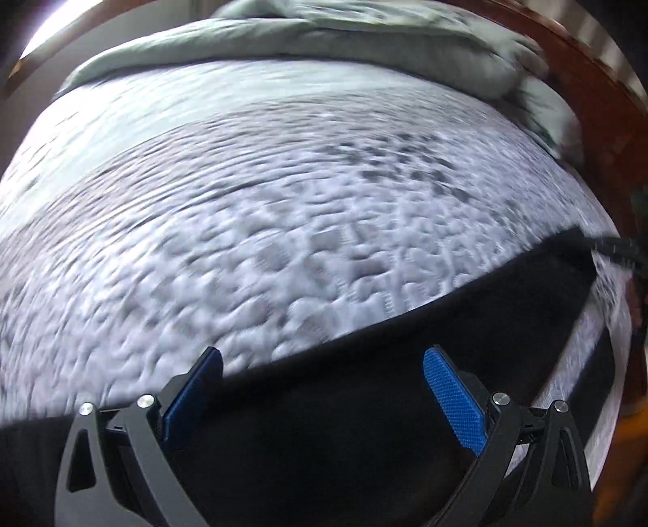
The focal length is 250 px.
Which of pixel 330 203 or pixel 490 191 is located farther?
pixel 490 191

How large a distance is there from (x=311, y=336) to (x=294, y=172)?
164 mm

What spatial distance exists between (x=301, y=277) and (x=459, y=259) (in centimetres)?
14.5

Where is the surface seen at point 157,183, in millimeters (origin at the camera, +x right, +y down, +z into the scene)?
(-184, -102, 218)

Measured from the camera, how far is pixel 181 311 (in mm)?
159

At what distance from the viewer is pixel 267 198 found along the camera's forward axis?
0.22 m

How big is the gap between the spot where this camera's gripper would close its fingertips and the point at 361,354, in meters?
0.04

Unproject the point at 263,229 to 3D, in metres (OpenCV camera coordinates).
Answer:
(-0.049, -0.038, 0.198)

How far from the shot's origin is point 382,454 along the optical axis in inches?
4.88

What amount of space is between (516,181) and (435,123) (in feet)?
0.53

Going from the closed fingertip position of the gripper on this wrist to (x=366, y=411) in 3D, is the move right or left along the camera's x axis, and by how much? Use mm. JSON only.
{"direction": "right", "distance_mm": 27}

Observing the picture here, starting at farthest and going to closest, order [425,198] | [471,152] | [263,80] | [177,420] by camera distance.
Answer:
[263,80] → [471,152] → [425,198] → [177,420]

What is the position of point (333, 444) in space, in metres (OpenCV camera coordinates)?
(0.006, 0.102, 0.126)

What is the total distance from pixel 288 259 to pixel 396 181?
14.9cm

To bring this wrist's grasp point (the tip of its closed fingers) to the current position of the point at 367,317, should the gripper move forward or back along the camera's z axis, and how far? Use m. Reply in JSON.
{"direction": "forward", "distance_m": 0.044}

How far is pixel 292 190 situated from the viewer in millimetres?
224

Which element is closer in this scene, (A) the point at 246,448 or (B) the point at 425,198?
(A) the point at 246,448

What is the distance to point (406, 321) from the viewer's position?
16.5 centimetres

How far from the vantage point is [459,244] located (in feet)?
0.70

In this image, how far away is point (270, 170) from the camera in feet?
0.77

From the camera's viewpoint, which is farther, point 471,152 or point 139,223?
point 471,152

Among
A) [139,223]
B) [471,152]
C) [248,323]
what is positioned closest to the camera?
[248,323]

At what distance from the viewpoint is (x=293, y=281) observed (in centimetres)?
17.9

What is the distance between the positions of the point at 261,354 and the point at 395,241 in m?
0.14

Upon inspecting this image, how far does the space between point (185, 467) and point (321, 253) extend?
0.614 feet

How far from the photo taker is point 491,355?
16.0 cm

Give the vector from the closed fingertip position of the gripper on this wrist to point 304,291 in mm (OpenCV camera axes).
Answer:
(-13, -24, 46)
